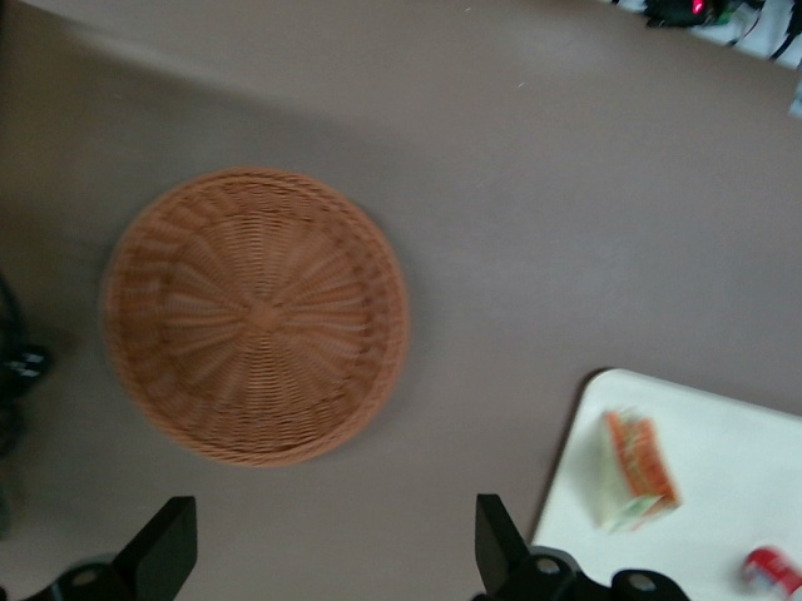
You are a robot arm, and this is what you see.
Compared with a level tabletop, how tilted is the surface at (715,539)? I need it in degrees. 1 degree.
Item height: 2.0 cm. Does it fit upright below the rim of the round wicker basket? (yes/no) Yes.
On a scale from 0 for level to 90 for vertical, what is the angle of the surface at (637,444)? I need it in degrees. 60 degrees.
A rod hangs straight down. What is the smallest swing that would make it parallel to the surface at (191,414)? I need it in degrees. 46 degrees.
